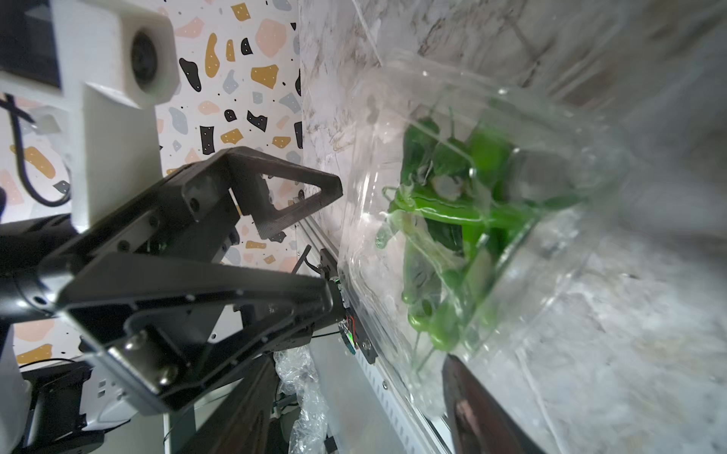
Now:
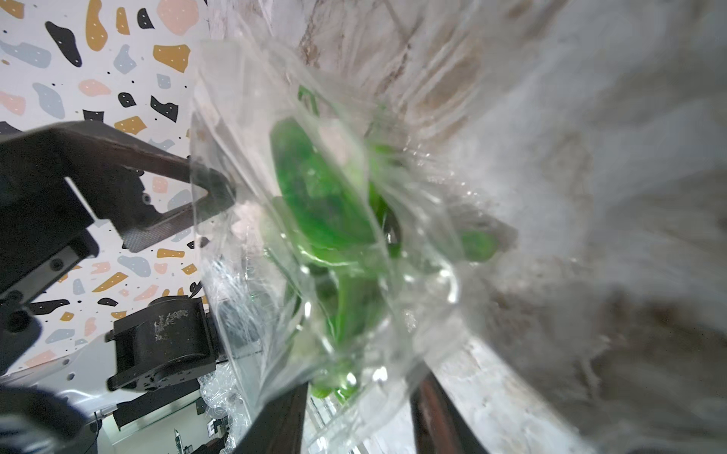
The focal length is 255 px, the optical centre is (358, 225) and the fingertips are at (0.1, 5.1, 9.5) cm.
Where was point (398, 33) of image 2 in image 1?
[527, 52]
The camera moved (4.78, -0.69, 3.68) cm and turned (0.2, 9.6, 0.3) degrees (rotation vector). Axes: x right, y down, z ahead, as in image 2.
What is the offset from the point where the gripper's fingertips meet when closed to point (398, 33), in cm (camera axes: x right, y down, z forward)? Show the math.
In image 1: (527, 52)
Lens distortion: small
Corrected for the turn = (527, 52) rotated by (-0.2, -9.6, -0.3) degrees = (470, 68)
Parallax in x = 470 - 398 = 72 px
Pixels from centre = 470 - 358 = 112 px
Depth = (focal length * move right - pixels from centre * move ahead) / parallax = (255 * 4.78 - 112 * 3.68) / 72 = (1218.9 - 412.16) / 72 = 806.74 / 72 = 11.2 cm
Right of the camera ≈ 1.8 cm
Down from the camera ≈ -7.9 cm
Offset = (right, down, depth) - fingertips = (1.8, -7.9, 11.2) - (0.1, 5.1, 9.5) = (1.7, -13.0, 1.7) cm
Would the fingertips close on that exact spot? no
